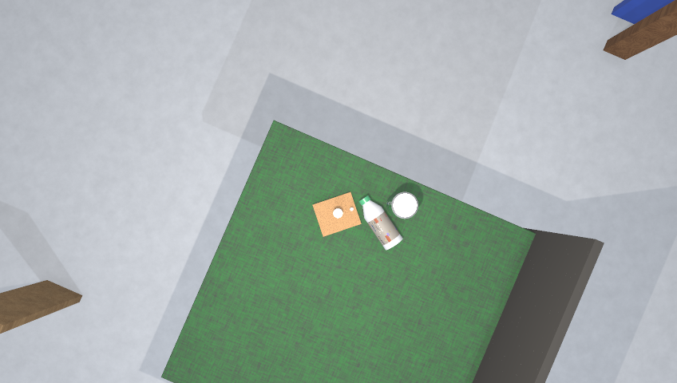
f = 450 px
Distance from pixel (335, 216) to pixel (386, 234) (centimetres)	14.0 centimeters
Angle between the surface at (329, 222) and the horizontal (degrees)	0°
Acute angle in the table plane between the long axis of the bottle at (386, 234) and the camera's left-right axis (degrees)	56°
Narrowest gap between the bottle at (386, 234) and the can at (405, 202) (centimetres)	1.0 centimeters
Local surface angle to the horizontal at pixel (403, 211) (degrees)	0°
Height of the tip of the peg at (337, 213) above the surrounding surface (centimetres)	3.9 centimeters
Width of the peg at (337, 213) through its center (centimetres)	2.5 centimeters
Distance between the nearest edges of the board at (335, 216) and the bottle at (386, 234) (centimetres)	1.4 centimeters
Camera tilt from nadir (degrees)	1°
